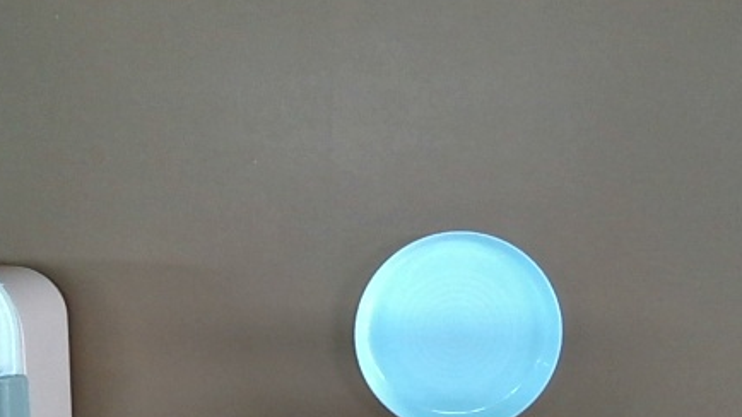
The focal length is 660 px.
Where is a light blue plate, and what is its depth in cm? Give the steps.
Pixel: (459, 313)
Edges: (354, 333), (561, 333)
Span in the image = 561 - 354 = 207 px
Actual span ~ 18.6 cm
Distance = focal length * actual span / span in the image = 660 * 18.6 / 207 = 59.3 cm
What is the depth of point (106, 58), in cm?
57.7
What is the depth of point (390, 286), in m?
0.600
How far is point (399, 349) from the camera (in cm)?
61.0
